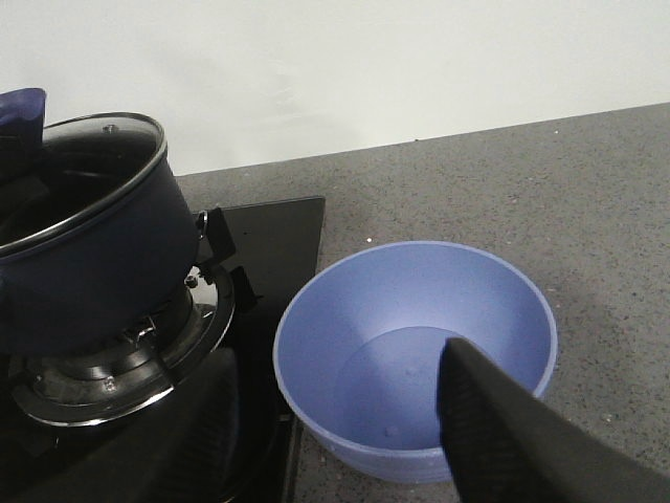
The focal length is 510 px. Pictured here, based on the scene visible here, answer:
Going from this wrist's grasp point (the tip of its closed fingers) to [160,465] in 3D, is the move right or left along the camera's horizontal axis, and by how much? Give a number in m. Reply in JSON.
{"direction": "left", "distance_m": 0.025}

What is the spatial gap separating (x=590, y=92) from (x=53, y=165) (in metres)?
0.54

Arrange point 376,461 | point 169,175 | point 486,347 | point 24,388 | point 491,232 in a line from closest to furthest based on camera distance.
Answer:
point 376,461
point 486,347
point 169,175
point 24,388
point 491,232

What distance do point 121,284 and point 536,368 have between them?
236 mm

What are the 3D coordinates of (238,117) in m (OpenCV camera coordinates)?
(-0.119, -0.144, 0.602)

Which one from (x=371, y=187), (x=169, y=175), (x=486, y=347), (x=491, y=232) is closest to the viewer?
(x=486, y=347)

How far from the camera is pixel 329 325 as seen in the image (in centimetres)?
33.6

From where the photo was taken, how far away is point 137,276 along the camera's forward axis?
0.32 metres

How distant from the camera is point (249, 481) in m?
0.30

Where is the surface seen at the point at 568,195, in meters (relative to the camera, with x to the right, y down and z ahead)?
(0.208, -0.041, 0.467)

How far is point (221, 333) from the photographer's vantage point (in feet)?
1.27

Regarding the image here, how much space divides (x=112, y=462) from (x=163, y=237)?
275 millimetres

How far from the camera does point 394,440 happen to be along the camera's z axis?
300mm

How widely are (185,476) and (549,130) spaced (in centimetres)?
56.8

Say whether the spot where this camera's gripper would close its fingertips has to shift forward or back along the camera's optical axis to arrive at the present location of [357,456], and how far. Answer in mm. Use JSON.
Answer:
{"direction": "forward", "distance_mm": 116}

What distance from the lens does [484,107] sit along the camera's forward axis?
1.948 ft

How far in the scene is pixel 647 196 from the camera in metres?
0.44

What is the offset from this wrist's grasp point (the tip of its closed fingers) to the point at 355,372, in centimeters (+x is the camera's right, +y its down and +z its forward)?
(1.0, 5.5, 22.2)

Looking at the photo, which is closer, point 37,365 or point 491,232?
point 37,365

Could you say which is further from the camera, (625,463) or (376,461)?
(376,461)

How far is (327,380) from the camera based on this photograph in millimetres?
324

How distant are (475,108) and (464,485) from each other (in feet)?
1.80

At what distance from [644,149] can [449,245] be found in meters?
0.30

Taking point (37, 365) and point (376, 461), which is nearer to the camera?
point (376, 461)

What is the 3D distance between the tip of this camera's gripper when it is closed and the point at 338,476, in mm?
207

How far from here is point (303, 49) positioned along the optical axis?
0.56 metres

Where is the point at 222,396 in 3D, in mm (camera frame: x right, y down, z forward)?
(-23, 30, 100)
